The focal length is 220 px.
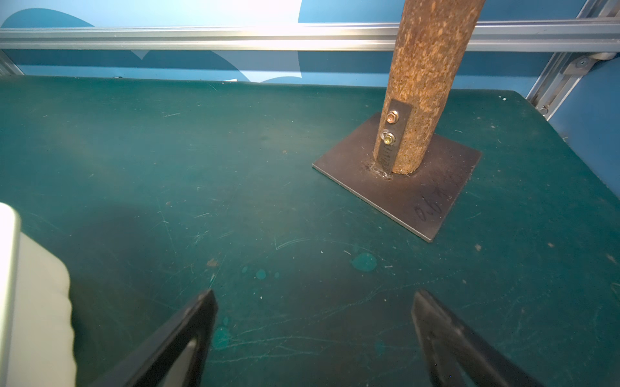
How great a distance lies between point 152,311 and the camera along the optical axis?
0.17 meters

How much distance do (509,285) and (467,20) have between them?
7.47 inches

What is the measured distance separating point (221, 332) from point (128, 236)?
0.456 ft

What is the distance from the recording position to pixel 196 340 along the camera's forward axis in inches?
3.31

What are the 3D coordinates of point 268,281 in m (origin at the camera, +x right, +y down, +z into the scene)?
(-0.033, 0.073, 0.182)

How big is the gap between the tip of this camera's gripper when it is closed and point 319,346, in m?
0.08

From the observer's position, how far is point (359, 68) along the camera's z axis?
401mm

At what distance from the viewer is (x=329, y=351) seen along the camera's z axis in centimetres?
14.8

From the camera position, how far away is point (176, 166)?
0.28m

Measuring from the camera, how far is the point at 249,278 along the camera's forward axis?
0.604 feet

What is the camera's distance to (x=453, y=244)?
196 mm

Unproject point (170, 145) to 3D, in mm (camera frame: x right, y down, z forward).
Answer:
(-200, -56, 316)

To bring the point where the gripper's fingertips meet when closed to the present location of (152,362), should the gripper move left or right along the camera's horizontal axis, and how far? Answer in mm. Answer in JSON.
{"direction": "left", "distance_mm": 44}

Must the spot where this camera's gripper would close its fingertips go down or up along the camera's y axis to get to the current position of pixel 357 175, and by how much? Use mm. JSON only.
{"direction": "up", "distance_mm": 64}

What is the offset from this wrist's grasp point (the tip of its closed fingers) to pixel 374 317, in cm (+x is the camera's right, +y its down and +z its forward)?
(4.8, 3.9, 6.5)

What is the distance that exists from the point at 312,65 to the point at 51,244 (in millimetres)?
427

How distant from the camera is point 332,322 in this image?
16.0cm

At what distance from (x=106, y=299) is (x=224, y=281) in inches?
3.71

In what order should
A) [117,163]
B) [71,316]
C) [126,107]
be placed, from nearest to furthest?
[71,316] < [117,163] < [126,107]

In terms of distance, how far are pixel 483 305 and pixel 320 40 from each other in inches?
15.12

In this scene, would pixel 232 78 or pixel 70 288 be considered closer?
pixel 70 288

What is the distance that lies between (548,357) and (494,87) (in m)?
0.41

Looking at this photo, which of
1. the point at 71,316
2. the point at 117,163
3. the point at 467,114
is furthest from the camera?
the point at 467,114

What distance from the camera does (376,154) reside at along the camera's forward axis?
0.26 meters

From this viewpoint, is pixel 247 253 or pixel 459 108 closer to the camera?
pixel 247 253

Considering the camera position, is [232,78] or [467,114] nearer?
[467,114]

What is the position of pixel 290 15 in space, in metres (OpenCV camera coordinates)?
(-0.030, -0.267, 0.362)
